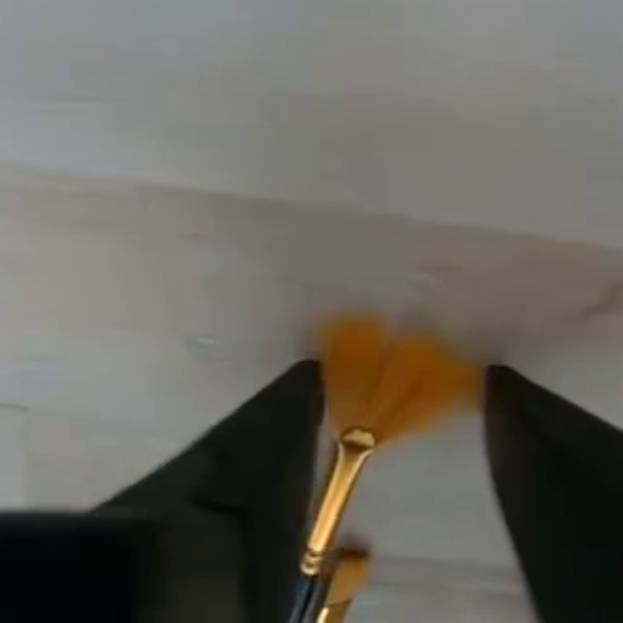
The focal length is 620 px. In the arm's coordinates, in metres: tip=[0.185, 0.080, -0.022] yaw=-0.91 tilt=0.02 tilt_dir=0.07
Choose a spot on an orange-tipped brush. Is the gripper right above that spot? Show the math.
Orange-tipped brush: at (367, 405)
Going straight down, the gripper lands at: (405, 389)
Offset right in the image ≈ -0.007 m
Offset up in the image ≈ -0.002 m
Image right, in the arm's axes = (cos(yaw), sin(yaw)) = (cos(-0.91), sin(-0.91)) = (0.614, -0.790)
Image up, in the arm's axes = (-sin(yaw), cos(yaw)) = (0.790, 0.614)
Move = offset right * image right + offset up * image up = -0.007 * (0.614, -0.790) + (-0.002) * (0.790, 0.614) = (-0.006, 0.004) m
Target = tip + move = (0.185, 0.080) + (-0.006, 0.004) = (0.179, 0.084) m
Distance to move = sqrt((-0.006)^2 + 0.004^2) = 0.007 m
Lined up (within 0.02 m)? 0.007 < 0.02, so yes
